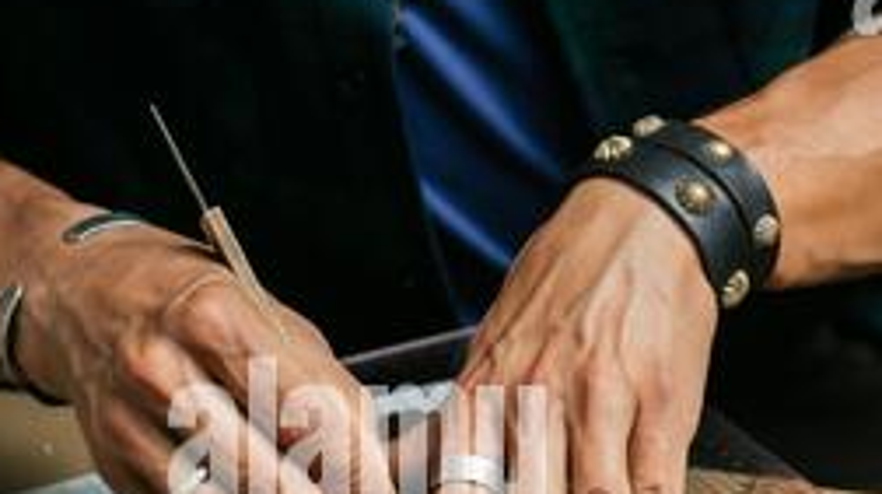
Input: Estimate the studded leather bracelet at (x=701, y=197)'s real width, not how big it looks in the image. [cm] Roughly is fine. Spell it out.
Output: Three centimetres.
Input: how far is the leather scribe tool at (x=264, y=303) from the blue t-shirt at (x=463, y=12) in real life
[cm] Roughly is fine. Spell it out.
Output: Twenty-two centimetres.
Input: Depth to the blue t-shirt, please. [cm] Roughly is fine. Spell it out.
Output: One hundred forty-one centimetres.
